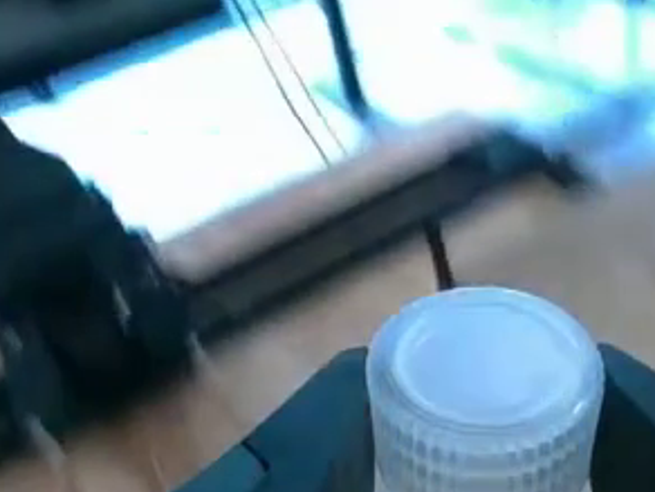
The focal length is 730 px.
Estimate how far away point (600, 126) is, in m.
2.338
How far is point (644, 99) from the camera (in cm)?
243.6
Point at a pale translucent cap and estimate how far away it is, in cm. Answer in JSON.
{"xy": [485, 367], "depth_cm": 9.2}
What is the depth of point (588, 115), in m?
2.403
